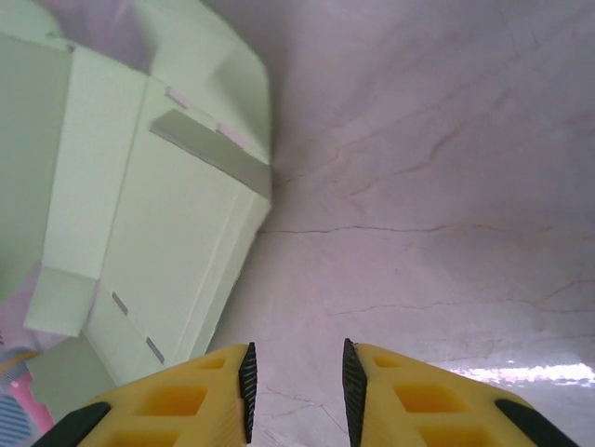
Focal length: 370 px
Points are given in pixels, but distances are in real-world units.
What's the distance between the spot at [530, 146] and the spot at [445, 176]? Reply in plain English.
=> It comes to 2.3 cm.
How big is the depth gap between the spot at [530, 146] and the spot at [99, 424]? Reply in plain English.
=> About 3.9 cm.
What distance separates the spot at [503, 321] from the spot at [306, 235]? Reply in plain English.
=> That's roughly 7.6 cm.
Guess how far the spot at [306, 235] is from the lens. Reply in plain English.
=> Somewhere near 15.1 cm.
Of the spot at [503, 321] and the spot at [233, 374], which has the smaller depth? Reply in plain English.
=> Looks like the spot at [233, 374].
